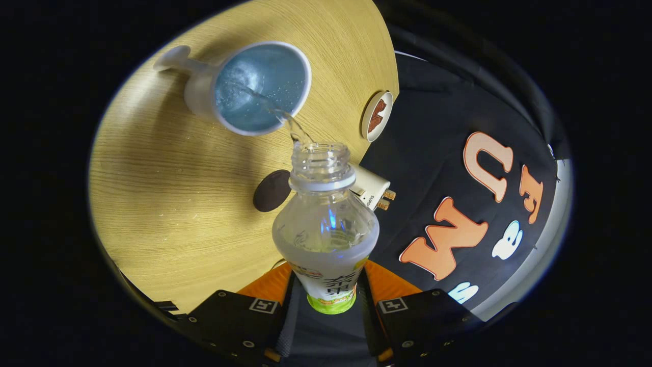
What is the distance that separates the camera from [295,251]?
0.261 ft

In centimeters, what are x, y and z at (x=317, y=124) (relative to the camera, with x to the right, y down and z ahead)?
(-2.6, -15.2, 31.1)

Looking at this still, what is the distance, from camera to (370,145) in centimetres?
68.8

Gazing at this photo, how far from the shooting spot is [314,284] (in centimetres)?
9.8

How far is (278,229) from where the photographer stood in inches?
3.52

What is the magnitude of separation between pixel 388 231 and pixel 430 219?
18.0cm

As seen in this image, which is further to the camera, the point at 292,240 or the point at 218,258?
the point at 218,258

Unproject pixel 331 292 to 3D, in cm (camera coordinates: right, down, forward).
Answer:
(0.1, 9.1, 10.6)

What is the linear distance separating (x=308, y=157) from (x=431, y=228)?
66.3cm

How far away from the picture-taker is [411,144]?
0.624 meters

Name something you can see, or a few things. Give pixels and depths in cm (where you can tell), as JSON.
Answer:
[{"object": "wooden table", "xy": [153, 204]}, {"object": "white cup", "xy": [249, 89]}, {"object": "white-rimmed round disc", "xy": [377, 115], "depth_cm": 48.4}, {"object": "dark round coaster", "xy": [271, 190]}, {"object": "thin stream", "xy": [293, 127]}]

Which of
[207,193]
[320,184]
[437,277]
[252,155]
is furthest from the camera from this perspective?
[437,277]

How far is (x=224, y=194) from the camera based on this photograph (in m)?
0.218

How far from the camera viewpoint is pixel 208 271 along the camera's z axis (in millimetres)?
248

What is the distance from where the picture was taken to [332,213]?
8.2 centimetres

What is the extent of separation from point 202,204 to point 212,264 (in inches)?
7.22

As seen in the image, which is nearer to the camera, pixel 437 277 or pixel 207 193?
pixel 207 193

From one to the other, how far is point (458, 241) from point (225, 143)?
0.799 metres
